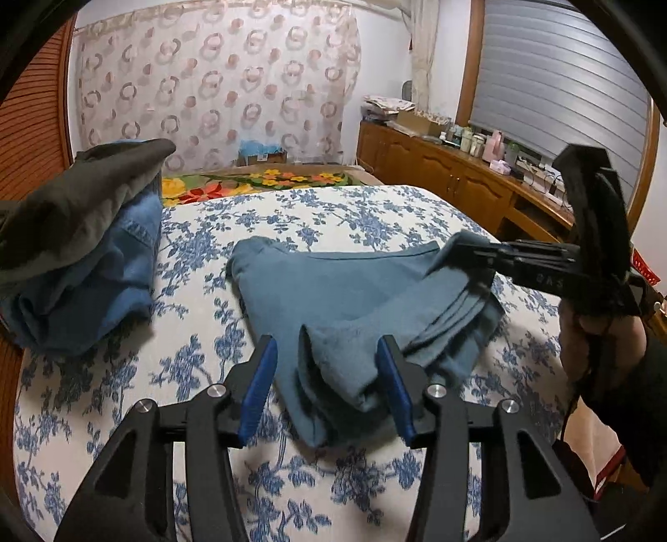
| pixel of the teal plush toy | Teal plush toy not found. |
| low wooden cabinet run in frame | Yes. |
| depth at the spot at (506, 170) | 44 in. |
